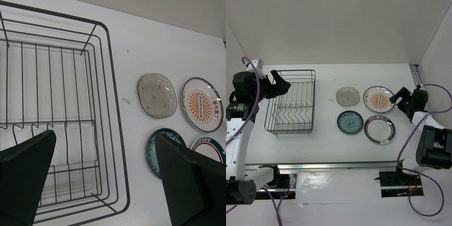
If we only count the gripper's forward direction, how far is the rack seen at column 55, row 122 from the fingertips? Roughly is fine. Approx. 176 mm.
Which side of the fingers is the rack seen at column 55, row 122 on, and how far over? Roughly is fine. Left by 126 mm.
